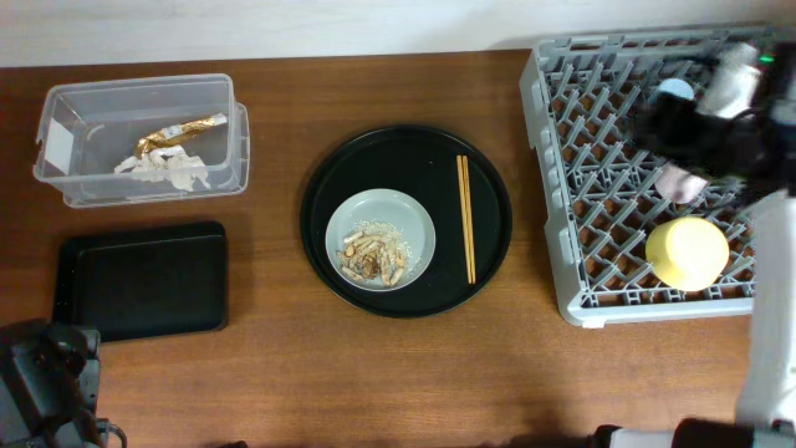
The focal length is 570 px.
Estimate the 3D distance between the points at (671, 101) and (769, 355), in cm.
29.6
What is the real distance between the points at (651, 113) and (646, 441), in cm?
35.3
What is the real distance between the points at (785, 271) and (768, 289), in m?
0.02
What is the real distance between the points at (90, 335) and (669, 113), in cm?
60.3
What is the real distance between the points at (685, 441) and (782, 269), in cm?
16.3
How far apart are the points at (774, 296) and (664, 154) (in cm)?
22.3
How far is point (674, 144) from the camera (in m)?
0.62
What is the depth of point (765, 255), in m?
0.46
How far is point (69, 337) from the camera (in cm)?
46.9
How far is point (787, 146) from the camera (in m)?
0.45
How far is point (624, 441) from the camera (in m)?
0.66
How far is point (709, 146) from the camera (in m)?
0.57
